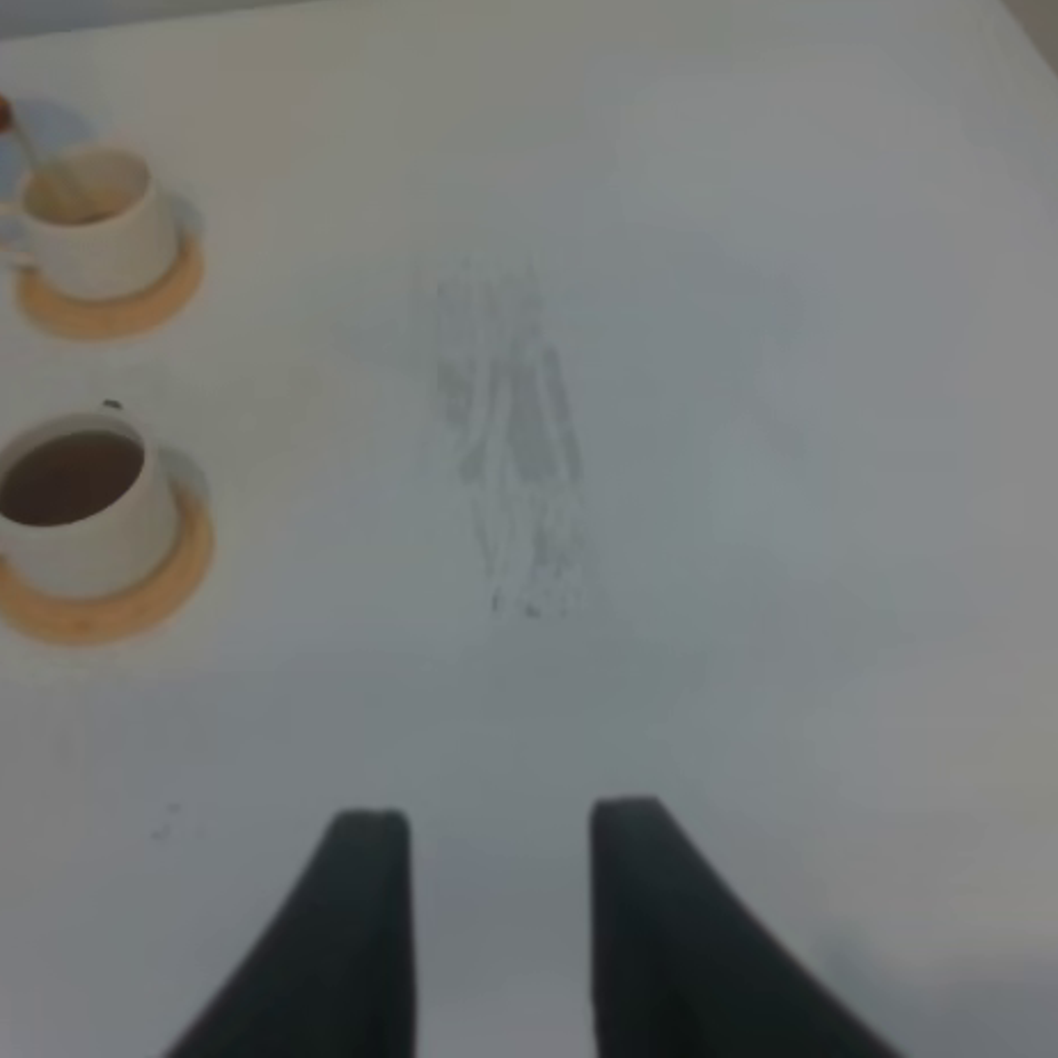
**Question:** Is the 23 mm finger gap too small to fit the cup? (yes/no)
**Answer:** Yes.

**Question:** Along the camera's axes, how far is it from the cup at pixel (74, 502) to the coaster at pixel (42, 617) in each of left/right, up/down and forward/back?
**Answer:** 10 mm left, 35 mm down and 0 mm back.

